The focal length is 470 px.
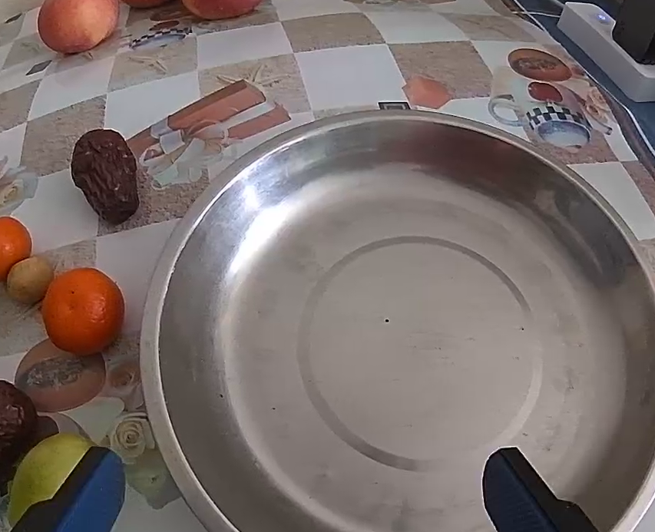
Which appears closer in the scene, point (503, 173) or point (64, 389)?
point (64, 389)

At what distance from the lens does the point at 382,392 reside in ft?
0.66

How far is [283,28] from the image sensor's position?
1.116ft

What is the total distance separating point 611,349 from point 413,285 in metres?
0.11

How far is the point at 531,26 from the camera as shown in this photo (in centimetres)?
35.8

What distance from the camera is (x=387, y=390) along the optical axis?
0.658 feet

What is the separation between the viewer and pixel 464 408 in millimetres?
197

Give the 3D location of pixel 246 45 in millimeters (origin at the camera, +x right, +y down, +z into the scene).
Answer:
(-58, -168, 325)

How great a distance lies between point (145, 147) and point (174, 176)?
0.04 metres

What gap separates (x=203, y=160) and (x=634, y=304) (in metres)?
0.25

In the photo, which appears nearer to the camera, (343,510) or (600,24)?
(343,510)

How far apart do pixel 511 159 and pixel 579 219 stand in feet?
0.16

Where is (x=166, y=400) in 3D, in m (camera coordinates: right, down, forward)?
(-0.060, 0.049, 0.164)

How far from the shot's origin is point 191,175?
0.26 metres

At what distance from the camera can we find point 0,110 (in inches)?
12.09

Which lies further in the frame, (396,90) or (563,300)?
(396,90)

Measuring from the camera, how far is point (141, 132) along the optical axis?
0.28 m

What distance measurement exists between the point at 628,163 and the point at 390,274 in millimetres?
204

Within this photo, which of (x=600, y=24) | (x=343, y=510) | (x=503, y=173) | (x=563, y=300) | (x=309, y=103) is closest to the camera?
(x=343, y=510)

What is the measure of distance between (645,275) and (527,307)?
0.215 feet

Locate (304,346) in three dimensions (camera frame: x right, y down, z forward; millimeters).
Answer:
(-10, 36, 211)

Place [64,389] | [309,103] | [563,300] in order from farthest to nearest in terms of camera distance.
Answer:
[309,103] > [563,300] > [64,389]

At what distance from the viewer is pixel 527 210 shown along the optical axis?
0.795 feet
